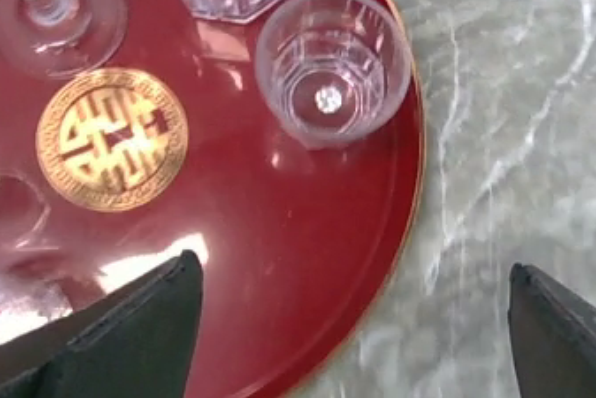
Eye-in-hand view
Which side of the gold emblem, left or right in the camera view, faces away from the short tumbler?
(a) left
(b) right
-> a
If you stood in front of the camera facing into its lens, which hand would be on the side of the gold emblem: left or right?
(a) right
(b) left
-> a
